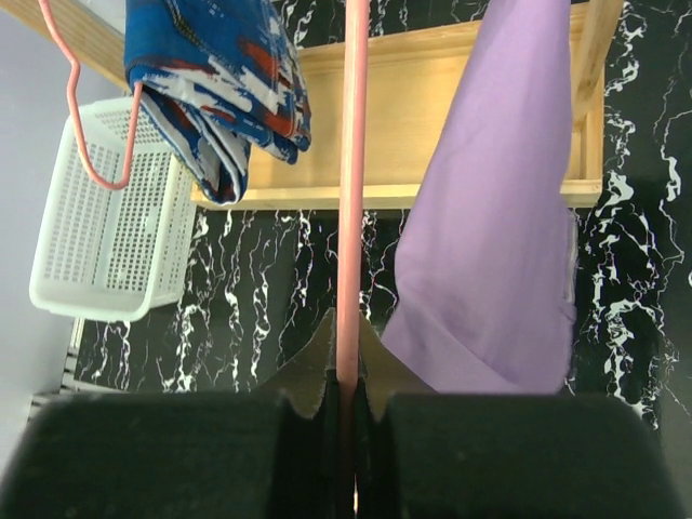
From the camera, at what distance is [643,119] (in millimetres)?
498

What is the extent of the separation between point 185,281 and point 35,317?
334 millimetres

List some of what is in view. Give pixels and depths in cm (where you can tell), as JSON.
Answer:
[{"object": "bench", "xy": [638, 271], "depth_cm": 47.3}, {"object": "rack", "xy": [433, 108], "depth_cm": 59.2}, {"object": "hanger", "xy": [350, 161]}, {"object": "basket", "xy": [108, 226], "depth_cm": 77.6}]

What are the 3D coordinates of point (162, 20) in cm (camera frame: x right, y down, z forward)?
(-14.4, -18.8, 32.2)

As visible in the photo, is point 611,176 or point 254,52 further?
point 611,176

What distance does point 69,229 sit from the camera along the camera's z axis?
0.724m

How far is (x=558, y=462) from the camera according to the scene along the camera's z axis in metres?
0.030

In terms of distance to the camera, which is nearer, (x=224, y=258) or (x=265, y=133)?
(x=265, y=133)

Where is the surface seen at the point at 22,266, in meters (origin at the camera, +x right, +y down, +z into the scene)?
(-0.595, 0.004, 0.758)

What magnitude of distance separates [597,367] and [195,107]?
493mm

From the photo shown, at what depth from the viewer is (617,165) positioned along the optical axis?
0.500 meters

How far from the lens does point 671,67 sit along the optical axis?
0.497 m

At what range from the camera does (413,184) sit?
0.583 metres

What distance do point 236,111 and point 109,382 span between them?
1.873ft

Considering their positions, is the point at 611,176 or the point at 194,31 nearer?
the point at 194,31

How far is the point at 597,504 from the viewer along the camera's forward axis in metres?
0.029

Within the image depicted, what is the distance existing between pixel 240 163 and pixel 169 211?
24.7cm

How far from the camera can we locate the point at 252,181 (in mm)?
684
